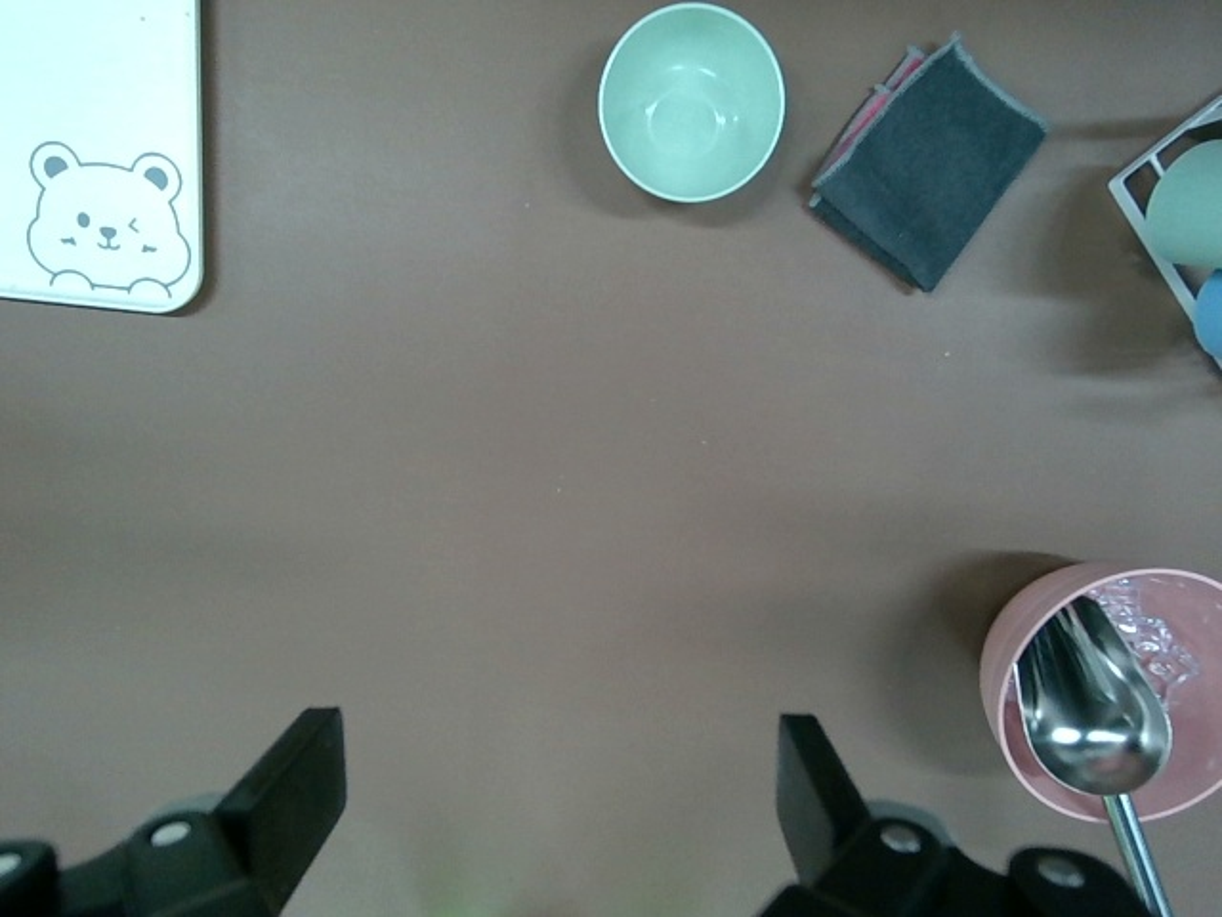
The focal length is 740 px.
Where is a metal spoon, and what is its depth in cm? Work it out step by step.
Pixel: (1091, 723)
Edge pixels: (1071, 788), (1169, 732)
Apparent size = √((1169 - 1071)² + (788 - 732)²) = 113 px
Actual size ≈ 7.8 cm
Depth = focal length × actual size / apparent size = 740 × 7.8 / 113 = 51.1 cm
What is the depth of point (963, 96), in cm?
50.2
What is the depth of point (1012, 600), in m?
0.553
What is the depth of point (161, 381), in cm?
55.1
